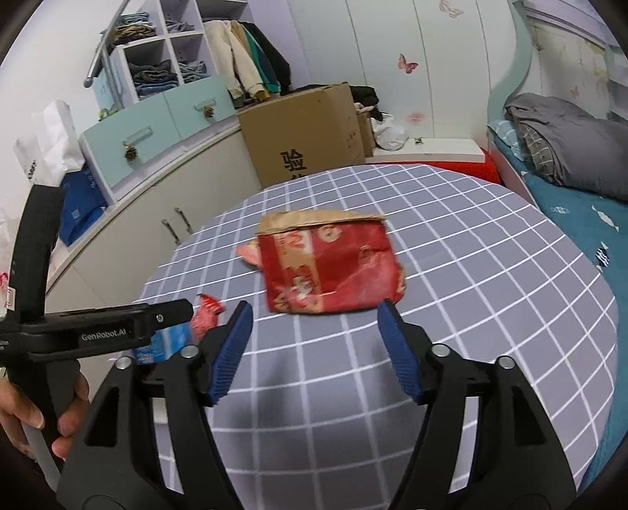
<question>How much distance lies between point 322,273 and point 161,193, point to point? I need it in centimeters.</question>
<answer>Roughly 75.5 centimetres</answer>
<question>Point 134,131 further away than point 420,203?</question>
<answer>Yes</answer>
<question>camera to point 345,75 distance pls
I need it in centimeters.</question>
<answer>Roughly 124.0 centimetres</answer>
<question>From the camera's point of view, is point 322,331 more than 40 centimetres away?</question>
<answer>No</answer>
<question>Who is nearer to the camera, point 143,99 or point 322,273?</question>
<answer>Point 322,273</answer>
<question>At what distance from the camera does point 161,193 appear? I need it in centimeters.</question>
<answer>Roughly 69.1 centimetres</answer>
